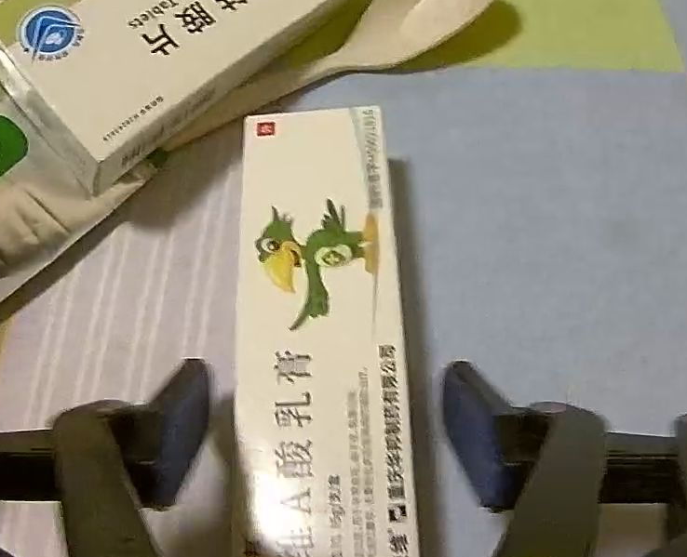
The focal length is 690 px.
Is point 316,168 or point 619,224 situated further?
point 619,224

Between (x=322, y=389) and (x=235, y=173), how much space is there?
0.112 m

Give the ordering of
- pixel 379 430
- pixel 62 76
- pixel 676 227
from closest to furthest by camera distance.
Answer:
pixel 379 430, pixel 62 76, pixel 676 227

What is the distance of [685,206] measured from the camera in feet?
0.644

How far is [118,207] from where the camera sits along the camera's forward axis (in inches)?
8.04

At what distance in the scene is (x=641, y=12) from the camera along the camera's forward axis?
0.235 m

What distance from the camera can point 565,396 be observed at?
174 mm

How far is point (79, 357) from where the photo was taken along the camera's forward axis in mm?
184

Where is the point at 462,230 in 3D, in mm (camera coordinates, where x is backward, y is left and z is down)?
(-198, -34, -14)

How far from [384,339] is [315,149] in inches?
1.71

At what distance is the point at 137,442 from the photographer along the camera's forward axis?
0.316 feet

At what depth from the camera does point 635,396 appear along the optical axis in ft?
0.564

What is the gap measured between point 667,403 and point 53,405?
0.166m

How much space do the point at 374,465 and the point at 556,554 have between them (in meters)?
0.047

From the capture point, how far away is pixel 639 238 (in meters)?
0.193

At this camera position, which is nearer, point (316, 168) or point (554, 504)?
point (554, 504)

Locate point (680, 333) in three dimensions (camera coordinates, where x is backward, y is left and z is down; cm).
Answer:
(-17.9, -9.4, 1.7)
